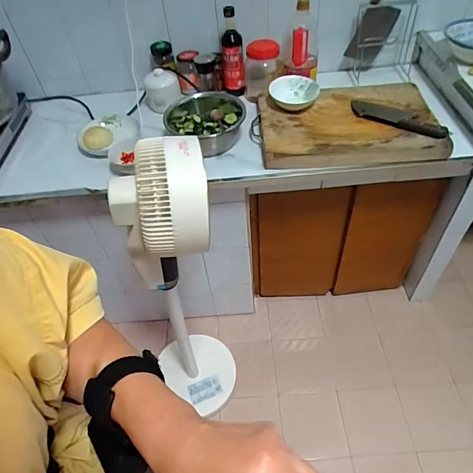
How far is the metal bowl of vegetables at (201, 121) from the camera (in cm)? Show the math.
Edges: (163, 117), (246, 117)
Actual size ≈ 21.5 cm
Size in the image = 246 - 163 = 83 px
Focal length ≈ 390 px
Depth = focal length · actual size / size in the image = 390 · 21.5 / 83 = 101.0 cm
